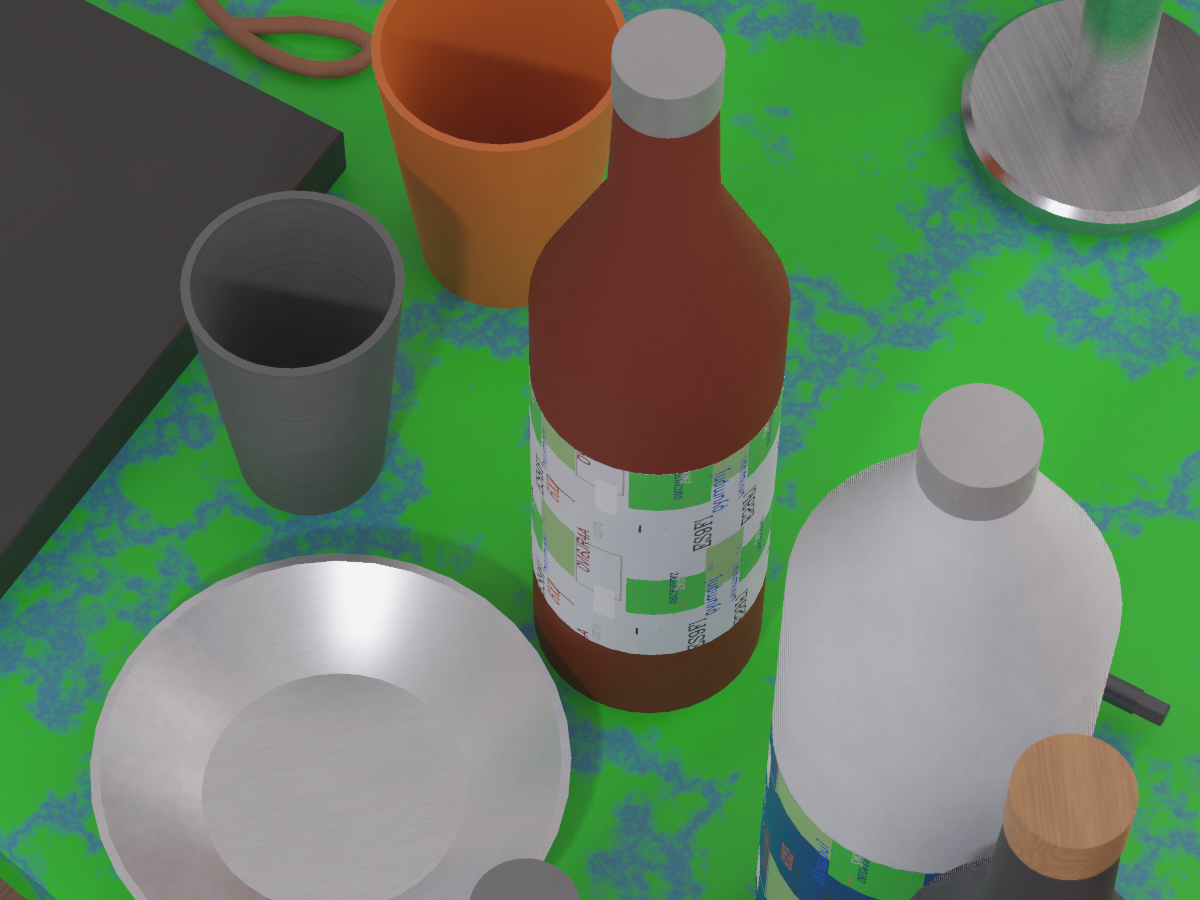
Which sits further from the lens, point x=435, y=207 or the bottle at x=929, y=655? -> Point x=435, y=207 is further.
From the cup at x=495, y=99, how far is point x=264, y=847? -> Best guess: 28 cm.
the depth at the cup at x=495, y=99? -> It's 130 cm away.
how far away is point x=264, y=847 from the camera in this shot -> 119 cm, roughly.
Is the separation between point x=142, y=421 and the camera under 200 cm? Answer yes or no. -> yes
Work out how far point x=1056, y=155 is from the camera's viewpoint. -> I'd say 132 cm.
